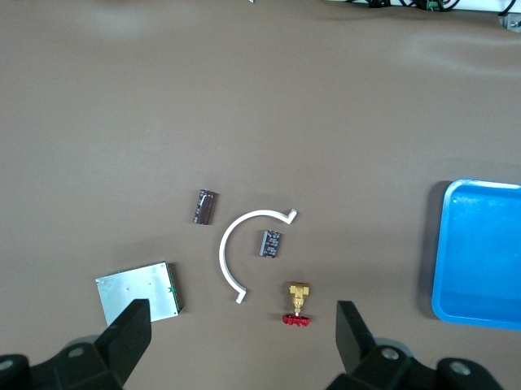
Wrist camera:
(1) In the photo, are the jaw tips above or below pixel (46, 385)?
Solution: Above
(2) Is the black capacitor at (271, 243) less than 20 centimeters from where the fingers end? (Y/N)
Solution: N
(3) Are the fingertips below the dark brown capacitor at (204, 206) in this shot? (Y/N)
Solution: Y
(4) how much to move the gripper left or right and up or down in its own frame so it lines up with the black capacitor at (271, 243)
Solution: 0.025 meters right, 0.057 meters down
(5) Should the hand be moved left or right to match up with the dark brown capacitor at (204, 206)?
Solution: Left
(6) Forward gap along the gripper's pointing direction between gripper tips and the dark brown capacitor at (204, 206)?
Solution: Roughly 0.412 meters
